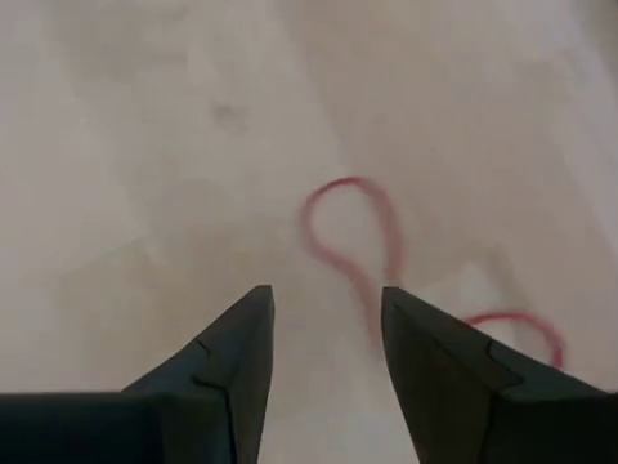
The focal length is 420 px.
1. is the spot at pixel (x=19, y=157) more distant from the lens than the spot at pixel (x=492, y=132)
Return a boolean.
False
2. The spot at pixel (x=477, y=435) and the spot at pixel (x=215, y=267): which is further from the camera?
I think the spot at pixel (x=215, y=267).
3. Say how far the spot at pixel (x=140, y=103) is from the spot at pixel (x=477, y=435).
Approximately 0.177 m.
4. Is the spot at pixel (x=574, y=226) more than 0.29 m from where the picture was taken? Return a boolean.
False
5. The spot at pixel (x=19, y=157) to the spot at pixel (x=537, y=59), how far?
About 0.242 m, straight-line.
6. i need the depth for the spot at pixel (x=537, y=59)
Around 0.205 m.
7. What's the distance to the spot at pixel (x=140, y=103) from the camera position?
Close to 0.181 m.
